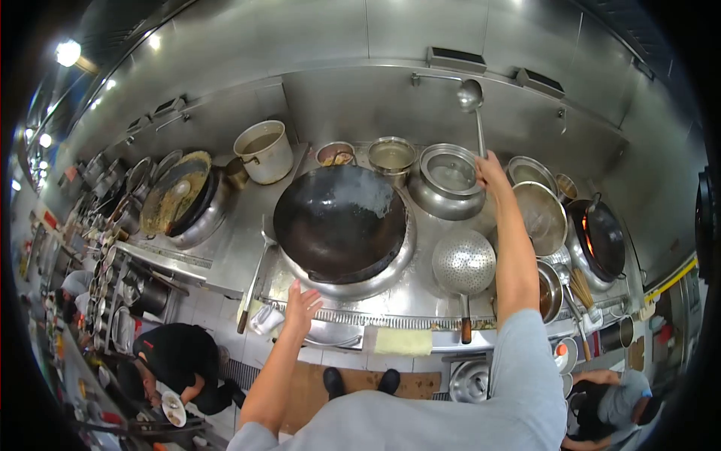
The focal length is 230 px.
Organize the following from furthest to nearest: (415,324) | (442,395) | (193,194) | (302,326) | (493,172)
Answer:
(442,395) → (193,194) → (415,324) → (302,326) → (493,172)

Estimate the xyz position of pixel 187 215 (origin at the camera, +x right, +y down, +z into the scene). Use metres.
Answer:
(-0.862, -0.050, 0.884)

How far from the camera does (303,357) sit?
1.398 meters

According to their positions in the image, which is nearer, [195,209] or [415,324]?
[415,324]

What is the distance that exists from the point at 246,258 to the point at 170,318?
5.763ft

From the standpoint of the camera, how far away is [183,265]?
902 mm

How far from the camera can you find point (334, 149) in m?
1.163

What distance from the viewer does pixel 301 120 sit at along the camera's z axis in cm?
119.3

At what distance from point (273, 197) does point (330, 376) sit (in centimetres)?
118.0

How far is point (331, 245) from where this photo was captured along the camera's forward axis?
786mm

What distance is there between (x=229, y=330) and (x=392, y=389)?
51.92 inches

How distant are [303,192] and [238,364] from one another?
156.2 centimetres

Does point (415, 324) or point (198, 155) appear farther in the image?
point (198, 155)

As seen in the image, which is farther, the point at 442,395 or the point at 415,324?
the point at 442,395

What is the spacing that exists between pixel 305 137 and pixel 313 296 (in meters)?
1.021

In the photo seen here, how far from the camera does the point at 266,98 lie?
40.67 inches

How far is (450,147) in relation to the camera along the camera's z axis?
3.314 ft

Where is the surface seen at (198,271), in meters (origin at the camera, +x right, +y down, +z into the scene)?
(-0.795, 0.218, 0.885)

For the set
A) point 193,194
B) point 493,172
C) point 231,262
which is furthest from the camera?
point 193,194

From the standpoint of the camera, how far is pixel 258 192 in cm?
109.8

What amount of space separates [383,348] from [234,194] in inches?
42.36

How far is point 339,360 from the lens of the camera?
1.349 metres

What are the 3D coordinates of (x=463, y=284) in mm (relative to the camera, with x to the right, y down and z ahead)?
(380, 224, 804)
